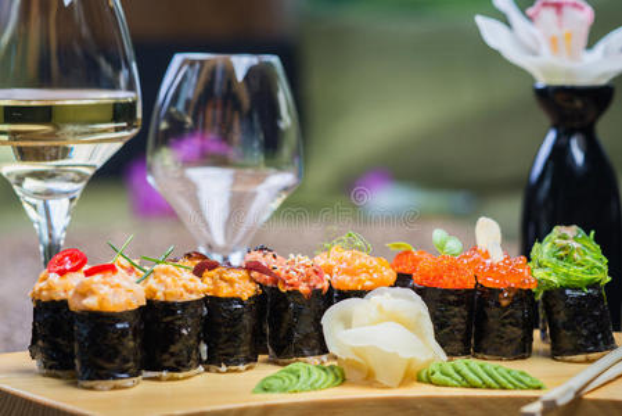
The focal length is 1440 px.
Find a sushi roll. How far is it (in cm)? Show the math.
Pixel: (574, 294)
Endpoints: (561, 226), (586, 361)
Span in the image = sqrt((586 - 561)^2 + (361 - 226)^2) = 137 px
Real span: about 6.3 cm
Distance from the camera = focal length * real span / span in the image = 1440 * 6.3 / 137 = 66.2 cm
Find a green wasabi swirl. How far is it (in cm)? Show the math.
Pixel: (477, 376)
Endpoints: (419, 372), (543, 384)
Span in the image = sqrt((543 - 419)^2 + (384 - 372)^2) = 125 px
Real span: about 5.3 cm
Distance from the camera = focal length * real span / span in the image = 1440 * 5.3 / 125 = 61.1 cm
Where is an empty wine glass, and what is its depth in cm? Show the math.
Pixel: (225, 146)
Endpoints: (225, 57), (225, 260)
Span in the image = 260 - 57 = 203 px
Real span: about 10.5 cm
Distance from the camera = focal length * real span / span in the image = 1440 * 10.5 / 203 = 74.5 cm
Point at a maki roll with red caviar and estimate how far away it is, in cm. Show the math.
Pixel: (500, 298)
Endpoints: (486, 218), (510, 358)
Span in the image = sqrt((510 - 486)^2 + (358 - 218)^2) = 142 px
Real span: about 6.6 cm
Distance from the camera = focal length * real span / span in the image = 1440 * 6.6 / 142 = 66.9 cm
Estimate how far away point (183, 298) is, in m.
0.62
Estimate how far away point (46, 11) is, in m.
0.62
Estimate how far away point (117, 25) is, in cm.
64.0
